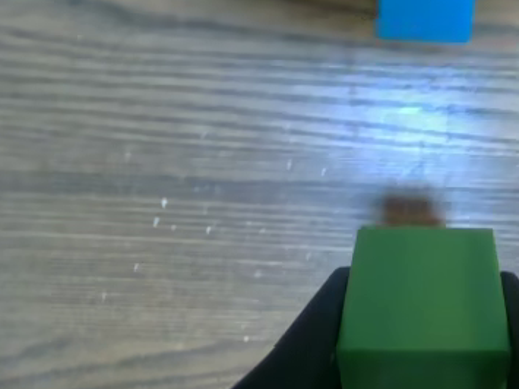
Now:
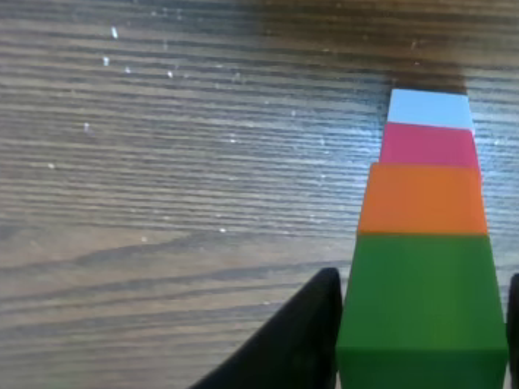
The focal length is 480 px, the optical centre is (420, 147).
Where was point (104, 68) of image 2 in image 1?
[154, 226]
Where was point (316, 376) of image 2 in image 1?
on the gripper
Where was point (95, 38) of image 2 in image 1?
[148, 206]
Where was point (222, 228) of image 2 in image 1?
[246, 337]
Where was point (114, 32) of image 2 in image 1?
[164, 202]
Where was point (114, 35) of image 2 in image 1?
[164, 204]
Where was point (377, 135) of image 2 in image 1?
hidden
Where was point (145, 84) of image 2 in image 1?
[187, 236]
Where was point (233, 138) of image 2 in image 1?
[258, 273]
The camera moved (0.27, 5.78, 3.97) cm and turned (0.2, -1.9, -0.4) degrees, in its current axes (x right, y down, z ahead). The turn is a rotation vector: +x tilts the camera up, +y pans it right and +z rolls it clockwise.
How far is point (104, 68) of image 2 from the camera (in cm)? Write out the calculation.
Match in image 1: (154, 226)
Lens distortion: small
Corrected for the turn = (154, 226) rotated by (-0.2, 1.9, 0.4) degrees = (174, 225)
Shift in y = 225 - 68 = 157 px
Pixels from centre = 225 - 147 = 78 px
Depth = (focal length * move down - pixels from centre * move ahead) / shift = (480 * 5.78 - 78 * 3.97) / 157 = (2774.4 - 309.66) / 157 = 2464.74 / 157 = 15.7 cm
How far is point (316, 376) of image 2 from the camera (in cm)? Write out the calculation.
Match in image 1: it moves with the camera, so can't triangulate
Estimated depth: about 7.4 cm
